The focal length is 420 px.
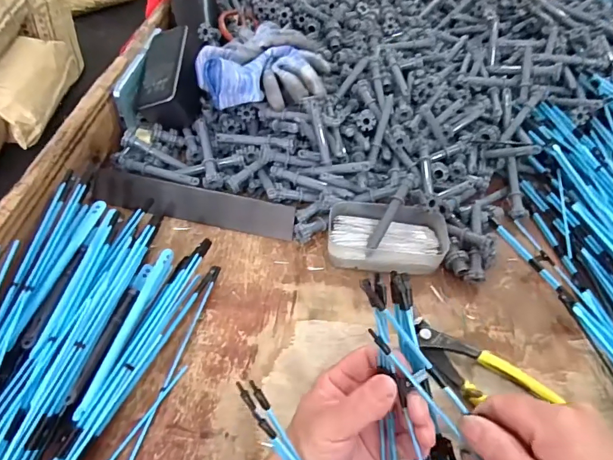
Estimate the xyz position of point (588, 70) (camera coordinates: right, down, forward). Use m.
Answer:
(0.374, -0.212, 0.565)

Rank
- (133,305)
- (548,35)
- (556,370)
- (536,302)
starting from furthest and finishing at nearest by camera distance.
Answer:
(548,35)
(536,302)
(556,370)
(133,305)

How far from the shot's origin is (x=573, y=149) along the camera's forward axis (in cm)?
49.9

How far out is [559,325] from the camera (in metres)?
0.411

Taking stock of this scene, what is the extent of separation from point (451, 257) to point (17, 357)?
1.270ft

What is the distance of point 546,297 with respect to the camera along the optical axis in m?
0.430

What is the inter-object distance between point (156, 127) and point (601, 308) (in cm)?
51.2

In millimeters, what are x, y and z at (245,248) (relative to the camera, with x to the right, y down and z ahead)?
(-64, 20, 445)

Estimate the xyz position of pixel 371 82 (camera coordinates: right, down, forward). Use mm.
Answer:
(86, -194, 560)

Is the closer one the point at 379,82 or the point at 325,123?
the point at 325,123

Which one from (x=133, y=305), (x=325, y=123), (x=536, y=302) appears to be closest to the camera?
(x=133, y=305)

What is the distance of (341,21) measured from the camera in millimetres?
653

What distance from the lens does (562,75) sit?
0.578 meters

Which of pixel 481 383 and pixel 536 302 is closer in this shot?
pixel 481 383

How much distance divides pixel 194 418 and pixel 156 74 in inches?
15.51

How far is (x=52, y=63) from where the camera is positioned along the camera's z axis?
1.829m

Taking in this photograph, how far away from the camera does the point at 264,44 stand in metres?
0.515

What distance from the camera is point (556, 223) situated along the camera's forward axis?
0.474 m

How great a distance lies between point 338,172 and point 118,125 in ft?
0.882

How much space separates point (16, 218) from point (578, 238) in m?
0.541

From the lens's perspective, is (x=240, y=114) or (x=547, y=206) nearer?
(x=547, y=206)

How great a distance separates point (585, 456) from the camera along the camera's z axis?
213 mm

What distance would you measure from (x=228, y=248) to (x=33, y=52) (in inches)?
70.90
